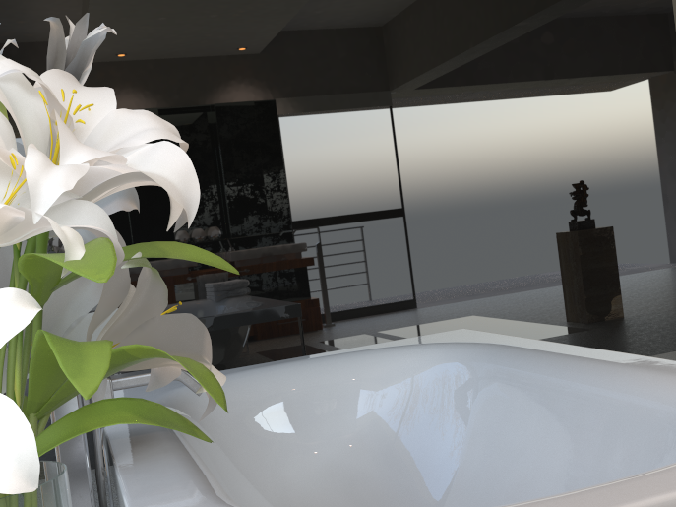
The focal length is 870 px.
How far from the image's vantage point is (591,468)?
81.3 inches

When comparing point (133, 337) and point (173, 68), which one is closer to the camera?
point (133, 337)

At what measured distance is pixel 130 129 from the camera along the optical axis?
0.76 metres

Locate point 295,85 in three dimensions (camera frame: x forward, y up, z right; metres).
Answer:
(4.27, 0.82, -0.21)

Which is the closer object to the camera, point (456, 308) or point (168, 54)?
point (168, 54)

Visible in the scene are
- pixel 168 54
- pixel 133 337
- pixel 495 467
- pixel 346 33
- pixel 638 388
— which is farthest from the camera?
pixel 346 33

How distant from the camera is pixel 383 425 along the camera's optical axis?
112 inches

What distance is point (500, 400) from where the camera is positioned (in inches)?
100

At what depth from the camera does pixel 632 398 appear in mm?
1983

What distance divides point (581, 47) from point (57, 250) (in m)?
2.94

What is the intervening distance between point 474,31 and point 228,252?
174cm

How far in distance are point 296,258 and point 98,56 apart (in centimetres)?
130

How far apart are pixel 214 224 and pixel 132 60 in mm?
839

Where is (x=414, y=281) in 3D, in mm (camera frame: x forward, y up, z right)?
(4442, -140, 392)

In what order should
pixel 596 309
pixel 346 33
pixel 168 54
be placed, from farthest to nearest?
pixel 596 309, pixel 346 33, pixel 168 54

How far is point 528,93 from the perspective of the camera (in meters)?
4.65

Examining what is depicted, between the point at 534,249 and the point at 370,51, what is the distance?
1.36m

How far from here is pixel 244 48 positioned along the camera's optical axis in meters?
4.19

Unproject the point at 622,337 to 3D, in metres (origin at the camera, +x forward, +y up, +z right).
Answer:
(4.81, -0.47, 1.58)

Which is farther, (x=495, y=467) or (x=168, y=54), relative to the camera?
(x=168, y=54)

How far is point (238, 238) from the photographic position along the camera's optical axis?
417 cm

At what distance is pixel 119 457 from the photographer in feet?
6.12

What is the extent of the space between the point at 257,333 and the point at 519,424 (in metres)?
1.98
